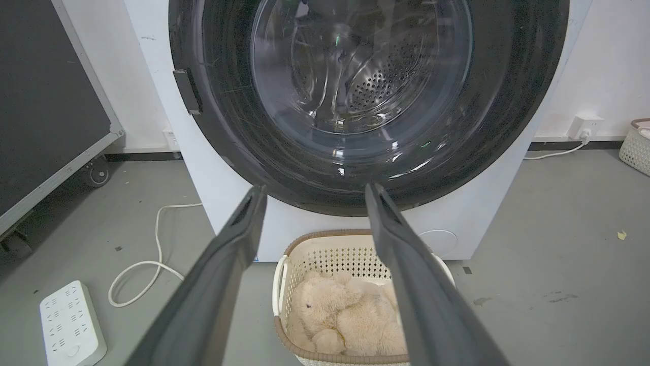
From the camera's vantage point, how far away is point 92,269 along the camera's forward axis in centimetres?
67.2

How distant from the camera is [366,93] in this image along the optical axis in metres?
0.409

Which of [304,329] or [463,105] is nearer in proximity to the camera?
[463,105]

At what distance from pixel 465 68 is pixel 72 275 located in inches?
40.79

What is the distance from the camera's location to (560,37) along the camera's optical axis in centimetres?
26.7

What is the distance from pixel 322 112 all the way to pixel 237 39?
0.166m

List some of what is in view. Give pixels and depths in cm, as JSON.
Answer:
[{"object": "dark wheeled case", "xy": [50, 101], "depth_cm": 74.6}, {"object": "white washing machine", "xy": [223, 203], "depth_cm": 50.1}]

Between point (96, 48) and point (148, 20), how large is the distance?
31.84 inches

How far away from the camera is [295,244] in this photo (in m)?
0.510

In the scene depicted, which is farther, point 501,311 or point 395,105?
point 501,311

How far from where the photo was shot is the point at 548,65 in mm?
286

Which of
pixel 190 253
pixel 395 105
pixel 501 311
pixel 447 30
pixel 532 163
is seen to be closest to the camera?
pixel 447 30

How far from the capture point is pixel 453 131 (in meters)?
0.368

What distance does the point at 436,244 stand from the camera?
561 millimetres

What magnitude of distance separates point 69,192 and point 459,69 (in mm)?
1399

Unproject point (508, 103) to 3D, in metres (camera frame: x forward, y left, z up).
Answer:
(0.322, -0.250, 0.098)

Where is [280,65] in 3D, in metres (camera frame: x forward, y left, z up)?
(0.372, 0.062, 0.168)

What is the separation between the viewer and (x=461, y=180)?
1.282ft
